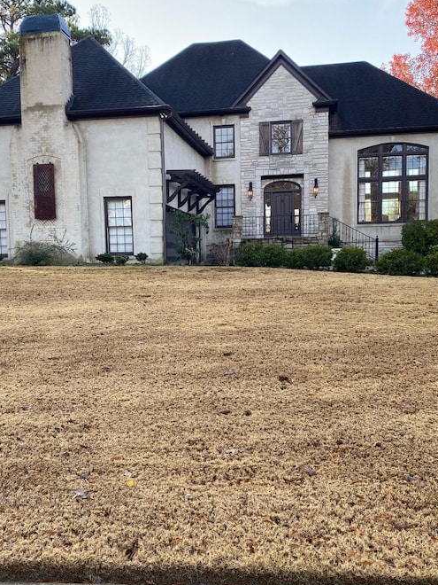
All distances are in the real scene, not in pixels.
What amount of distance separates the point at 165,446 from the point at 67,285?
295 inches

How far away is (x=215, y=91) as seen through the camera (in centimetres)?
2224

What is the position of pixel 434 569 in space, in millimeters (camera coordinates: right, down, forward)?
(1046, 1346, 2591)

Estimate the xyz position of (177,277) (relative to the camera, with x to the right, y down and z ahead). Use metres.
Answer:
(-0.93, -0.32, 11.88)

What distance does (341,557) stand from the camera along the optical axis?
8.83 ft

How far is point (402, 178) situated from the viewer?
69.1ft

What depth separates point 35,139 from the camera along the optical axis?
1639cm

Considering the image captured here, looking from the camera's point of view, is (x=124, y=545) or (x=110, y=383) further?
(x=110, y=383)

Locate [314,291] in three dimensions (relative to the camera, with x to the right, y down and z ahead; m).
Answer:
(1.72, -0.02, 9.64)

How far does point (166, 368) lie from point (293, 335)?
6.23 feet

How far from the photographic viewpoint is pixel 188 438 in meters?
4.00

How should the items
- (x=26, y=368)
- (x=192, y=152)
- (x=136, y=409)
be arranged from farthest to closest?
(x=192, y=152) → (x=26, y=368) → (x=136, y=409)

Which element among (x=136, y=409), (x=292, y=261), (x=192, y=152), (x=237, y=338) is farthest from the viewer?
(x=192, y=152)

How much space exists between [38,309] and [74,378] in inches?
144

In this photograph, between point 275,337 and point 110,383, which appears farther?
point 275,337

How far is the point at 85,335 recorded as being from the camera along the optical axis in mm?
6867

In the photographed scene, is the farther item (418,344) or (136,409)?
(418,344)

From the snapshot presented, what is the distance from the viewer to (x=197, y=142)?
19962mm

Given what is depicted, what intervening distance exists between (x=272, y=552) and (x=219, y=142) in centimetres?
2057

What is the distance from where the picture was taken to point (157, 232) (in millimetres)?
16355

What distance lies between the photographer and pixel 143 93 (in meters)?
16.6

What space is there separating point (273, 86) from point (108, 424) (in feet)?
62.7

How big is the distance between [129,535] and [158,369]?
269cm
